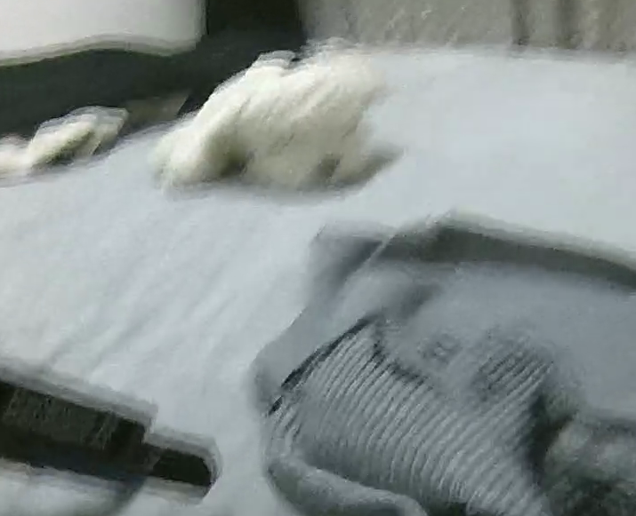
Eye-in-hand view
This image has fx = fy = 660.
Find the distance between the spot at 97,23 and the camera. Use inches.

80.9 inches.

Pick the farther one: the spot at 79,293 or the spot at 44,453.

The spot at 79,293.

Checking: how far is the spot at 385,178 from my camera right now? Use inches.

23.7 inches.

